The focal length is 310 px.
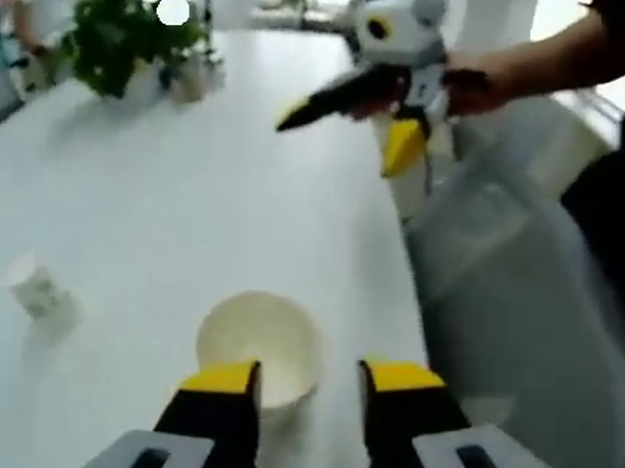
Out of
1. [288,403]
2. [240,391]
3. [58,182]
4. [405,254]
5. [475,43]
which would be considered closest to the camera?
[240,391]

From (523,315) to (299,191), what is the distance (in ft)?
1.078

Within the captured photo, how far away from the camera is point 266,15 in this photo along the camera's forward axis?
2.696 m

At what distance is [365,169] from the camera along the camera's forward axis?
0.506 m

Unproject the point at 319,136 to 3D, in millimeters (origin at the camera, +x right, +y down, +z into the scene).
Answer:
(15, -184, 577)

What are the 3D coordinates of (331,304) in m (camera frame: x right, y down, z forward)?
(0.020, 0.072, 0.315)

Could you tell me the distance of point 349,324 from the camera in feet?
0.987

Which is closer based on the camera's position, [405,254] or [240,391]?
[240,391]

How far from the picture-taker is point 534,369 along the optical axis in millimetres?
199

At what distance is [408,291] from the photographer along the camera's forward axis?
1.099ft

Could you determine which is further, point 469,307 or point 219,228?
point 219,228

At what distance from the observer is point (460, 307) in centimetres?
31.1

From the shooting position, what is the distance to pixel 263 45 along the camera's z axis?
1216 millimetres

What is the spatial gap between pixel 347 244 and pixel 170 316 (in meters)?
0.218

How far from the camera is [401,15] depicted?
0.218 m

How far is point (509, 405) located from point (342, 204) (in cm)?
32.4

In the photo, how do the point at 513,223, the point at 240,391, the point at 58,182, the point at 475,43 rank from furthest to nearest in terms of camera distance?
the point at 475,43 → the point at 58,182 → the point at 513,223 → the point at 240,391

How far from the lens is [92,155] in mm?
476

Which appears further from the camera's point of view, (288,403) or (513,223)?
(513,223)

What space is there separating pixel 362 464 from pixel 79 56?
2.721 feet

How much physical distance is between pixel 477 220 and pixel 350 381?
0.221 m

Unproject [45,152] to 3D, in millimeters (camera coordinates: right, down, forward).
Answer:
(-578, -173, 480)
